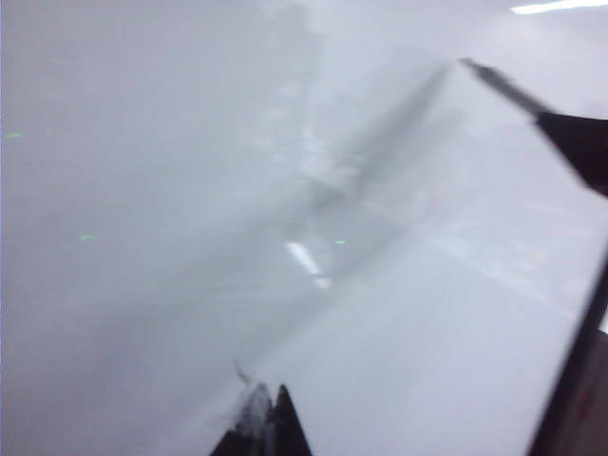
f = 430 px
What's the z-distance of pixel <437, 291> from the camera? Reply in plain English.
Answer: Pixel <437, 291> lies at roughly 48.3cm from the camera.
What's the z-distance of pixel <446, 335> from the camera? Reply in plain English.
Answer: Pixel <446, 335> lies at roughly 50.7cm from the camera.
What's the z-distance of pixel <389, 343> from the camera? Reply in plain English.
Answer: Pixel <389, 343> lies at roughly 47.1cm from the camera.
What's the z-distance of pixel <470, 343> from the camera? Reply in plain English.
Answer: Pixel <470, 343> lies at roughly 52.7cm from the camera.
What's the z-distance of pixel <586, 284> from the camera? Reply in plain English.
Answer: Pixel <586, 284> lies at roughly 58.3cm from the camera.
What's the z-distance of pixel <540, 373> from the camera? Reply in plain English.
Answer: Pixel <540, 373> lies at roughly 60.1cm from the camera.
